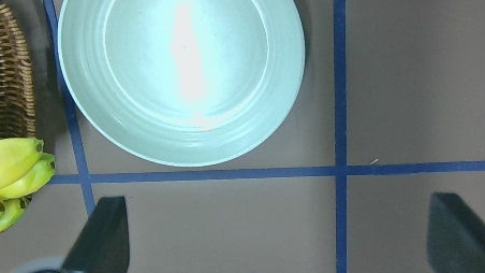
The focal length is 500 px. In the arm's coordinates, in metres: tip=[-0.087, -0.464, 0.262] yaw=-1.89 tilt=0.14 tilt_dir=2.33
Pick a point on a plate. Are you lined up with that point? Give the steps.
Plate: at (181, 40)
Going straight down, the gripper lands at: (282, 30)
Offset right in the picture ≈ -0.082 m
Offset up in the picture ≈ -0.010 m
Picture right, in the arm's axes = (cos(yaw), sin(yaw)) = (cos(-1.89), sin(-1.89)) = (-0.314, -0.949)
Picture up, in the arm's axes = (-sin(yaw), cos(yaw)) = (0.949, -0.314)
Move = offset right * picture right + offset up * picture up = -0.082 * (-0.314, -0.949) + (-0.010) * (0.949, -0.314) = (0.016, 0.081) m
Goal = tip + move = (-0.087, -0.464) + (0.016, 0.081) = (-0.071, -0.383) m
Length of the move = sqrt(0.016^2 + 0.081^2) = 0.083 m
Lined up (within 0.02 m)? 0.083 >= 0.02, so no
